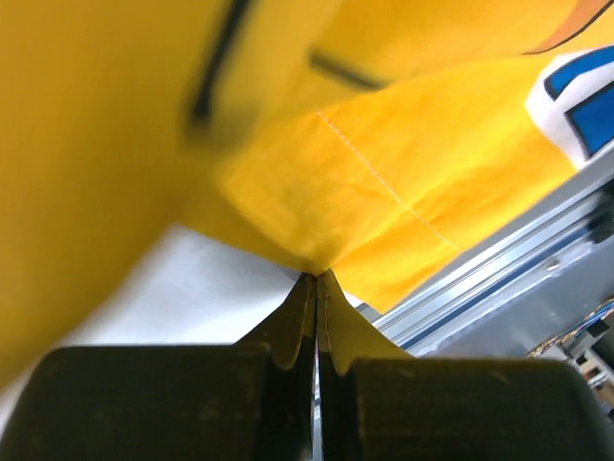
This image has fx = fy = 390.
Depth reading at the spot at pixel column 108, row 185? Give it in cm. -> Along the camera's viewing axis, the spot at pixel column 108, row 185 is 9.0 centimetres out.
Find the real distance, not the image one, between the spot at pixel column 460, row 422 and the spot at pixel column 418, row 188. Give it in cm. -> distance from the spot at pixel column 460, row 422 to the spot at pixel column 418, row 188 is roughly 11.8 centimetres
For this image, determine the depth of the spot at pixel column 213, row 135. Give it in cm. -> From the look of it, the spot at pixel column 213, row 135 is 9.5 centimetres from the camera.
Tell me how far into the scene the spot at pixel column 438, row 93 sits, measured from the camera. Give it in cm. -> The spot at pixel column 438, row 93 has a depth from the camera of 11.7 centimetres.
Depth to the spot at pixel column 491, row 237, please. Give it in cm. -> In camera coordinates, the spot at pixel column 491, row 237 has a depth of 20.3 centimetres.
Is the spot at pixel column 280, row 237 more distant from the camera than 20 centimetres? -> No.
